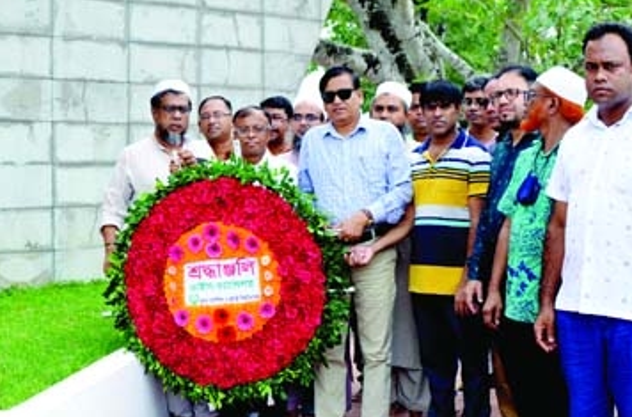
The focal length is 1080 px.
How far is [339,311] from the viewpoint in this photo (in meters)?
5.44

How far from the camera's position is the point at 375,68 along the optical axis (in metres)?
11.2

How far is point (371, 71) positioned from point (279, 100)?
15.0 feet

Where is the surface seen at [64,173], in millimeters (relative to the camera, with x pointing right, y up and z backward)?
(-1891, 267, -8042)

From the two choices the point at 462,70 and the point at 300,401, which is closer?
the point at 300,401

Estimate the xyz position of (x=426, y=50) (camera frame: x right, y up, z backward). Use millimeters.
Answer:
(1146, 1634, -11132)

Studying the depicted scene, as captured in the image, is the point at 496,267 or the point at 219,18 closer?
the point at 496,267

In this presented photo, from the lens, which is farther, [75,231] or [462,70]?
[462,70]

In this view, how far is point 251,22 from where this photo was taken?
8907mm

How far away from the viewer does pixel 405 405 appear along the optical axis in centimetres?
596

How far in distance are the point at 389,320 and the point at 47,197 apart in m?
3.45

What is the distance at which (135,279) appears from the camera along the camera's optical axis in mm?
5443

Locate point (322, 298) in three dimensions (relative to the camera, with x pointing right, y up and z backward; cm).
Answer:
(3, -45, -539)

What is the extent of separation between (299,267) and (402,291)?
67 cm

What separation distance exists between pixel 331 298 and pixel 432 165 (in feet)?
2.78

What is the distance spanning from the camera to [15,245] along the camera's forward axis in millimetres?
7799

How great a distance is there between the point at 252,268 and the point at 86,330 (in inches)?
52.1

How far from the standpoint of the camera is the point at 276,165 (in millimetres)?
6054

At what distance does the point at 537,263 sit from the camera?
4610mm

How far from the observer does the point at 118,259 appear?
551 centimetres

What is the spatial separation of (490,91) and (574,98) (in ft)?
2.32

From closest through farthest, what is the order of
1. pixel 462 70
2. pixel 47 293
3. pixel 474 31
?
pixel 47 293 → pixel 462 70 → pixel 474 31

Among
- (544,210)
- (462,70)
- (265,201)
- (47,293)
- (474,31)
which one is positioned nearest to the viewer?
(544,210)
